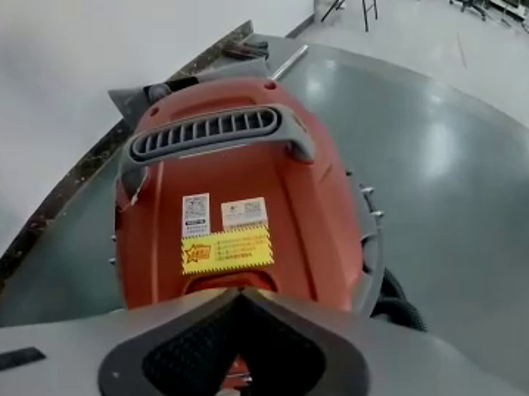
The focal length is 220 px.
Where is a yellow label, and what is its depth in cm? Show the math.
Position in the image: (227, 248)
Endpoints: (182, 260), (270, 242)
Span in pixels = √((270 − 182)² + (260 − 242)²) = 90 px
Real span ≈ 6.1 cm
Depth = focal length × real span / span in pixels = 220 × 6.1 / 90 = 14.9 cm
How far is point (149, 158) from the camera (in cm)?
14.1
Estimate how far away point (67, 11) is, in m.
0.462
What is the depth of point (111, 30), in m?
0.612
